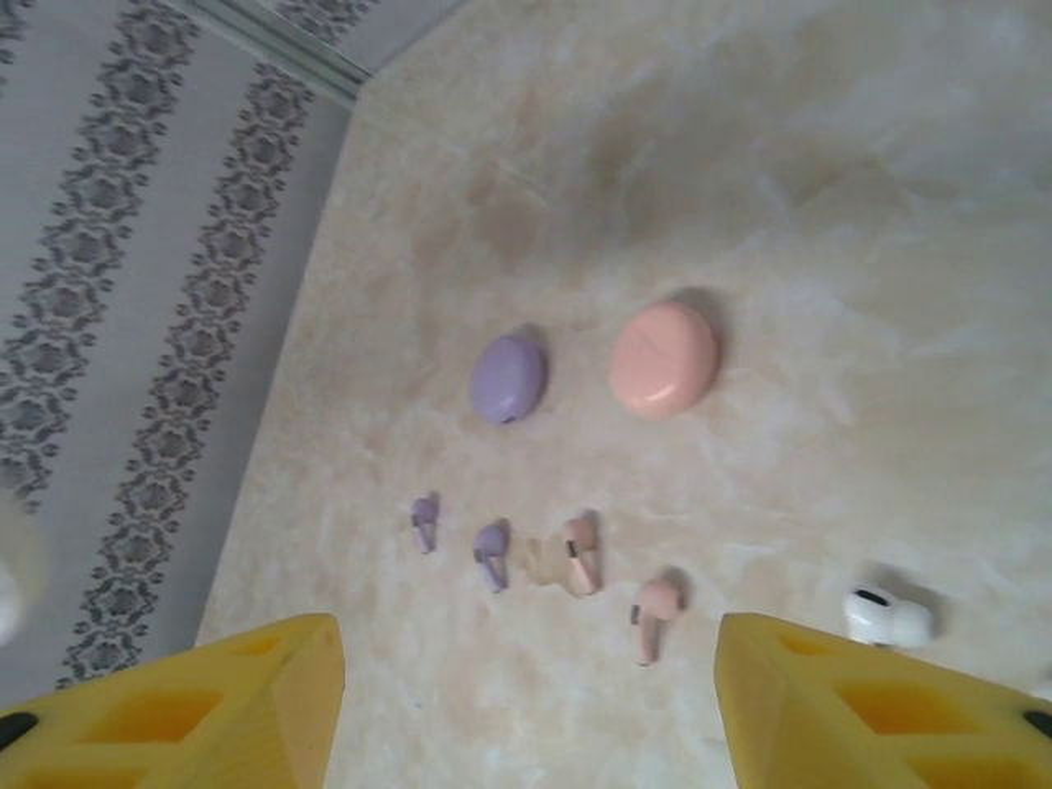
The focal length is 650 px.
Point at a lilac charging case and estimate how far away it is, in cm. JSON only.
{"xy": [510, 373], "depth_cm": 33.6}
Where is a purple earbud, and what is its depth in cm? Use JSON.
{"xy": [490, 541], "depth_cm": 32.9}
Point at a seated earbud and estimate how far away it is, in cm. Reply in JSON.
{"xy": [582, 538], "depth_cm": 28.1}
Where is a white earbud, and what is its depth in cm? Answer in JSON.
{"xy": [885, 620], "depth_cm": 17.8}
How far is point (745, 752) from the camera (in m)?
0.083
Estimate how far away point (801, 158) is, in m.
0.255
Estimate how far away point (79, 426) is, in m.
0.671
